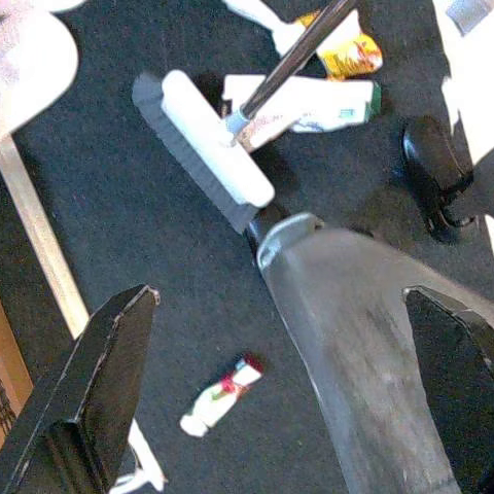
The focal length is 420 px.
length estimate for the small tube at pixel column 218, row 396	161 millimeters
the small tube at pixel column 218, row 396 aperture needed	46 millimeters
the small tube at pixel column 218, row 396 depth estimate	637 millimeters
